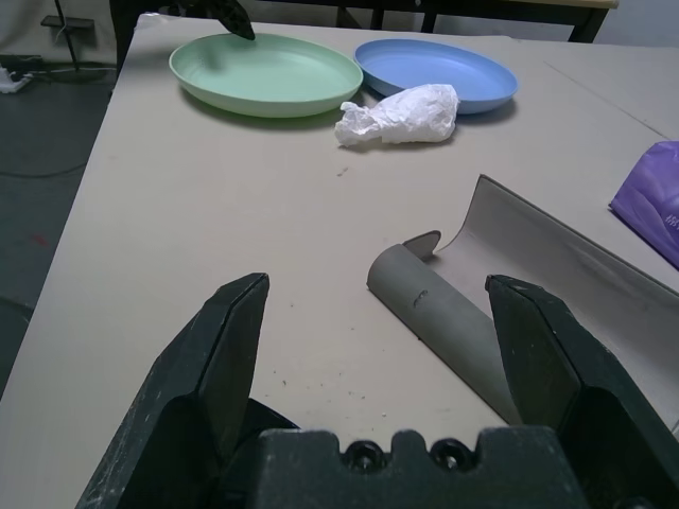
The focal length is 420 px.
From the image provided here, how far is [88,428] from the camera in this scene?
16.2 cm

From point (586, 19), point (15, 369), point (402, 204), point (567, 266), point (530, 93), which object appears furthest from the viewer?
point (586, 19)

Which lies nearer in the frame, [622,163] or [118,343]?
[118,343]

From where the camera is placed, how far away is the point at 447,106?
371 millimetres

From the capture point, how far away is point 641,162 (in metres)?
0.30

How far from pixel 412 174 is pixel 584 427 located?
27.8cm

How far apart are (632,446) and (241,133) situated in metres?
0.34

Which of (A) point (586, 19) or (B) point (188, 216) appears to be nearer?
(B) point (188, 216)

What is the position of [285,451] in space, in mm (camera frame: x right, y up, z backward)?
(-7, -29, -61)

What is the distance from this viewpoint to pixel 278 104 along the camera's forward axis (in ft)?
1.18

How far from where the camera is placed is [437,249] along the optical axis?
272 mm

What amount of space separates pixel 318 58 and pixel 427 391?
0.42 m

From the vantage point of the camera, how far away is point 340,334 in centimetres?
21.2

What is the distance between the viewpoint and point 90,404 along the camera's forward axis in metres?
0.17

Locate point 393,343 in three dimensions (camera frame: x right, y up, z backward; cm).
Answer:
(3.0, -4.5, -21.2)

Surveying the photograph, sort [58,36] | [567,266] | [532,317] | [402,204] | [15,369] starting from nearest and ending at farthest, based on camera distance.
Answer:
1. [532,317]
2. [15,369]
3. [567,266]
4. [402,204]
5. [58,36]

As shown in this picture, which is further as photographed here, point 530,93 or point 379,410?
point 530,93

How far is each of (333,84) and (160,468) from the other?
1.474 ft

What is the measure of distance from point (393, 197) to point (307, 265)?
0.328ft

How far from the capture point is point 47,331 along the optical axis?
7.47 inches

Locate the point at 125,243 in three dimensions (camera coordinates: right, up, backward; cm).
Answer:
(-11.9, 0.6, -23.9)

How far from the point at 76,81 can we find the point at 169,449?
2587 mm

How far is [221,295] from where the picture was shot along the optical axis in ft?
0.35
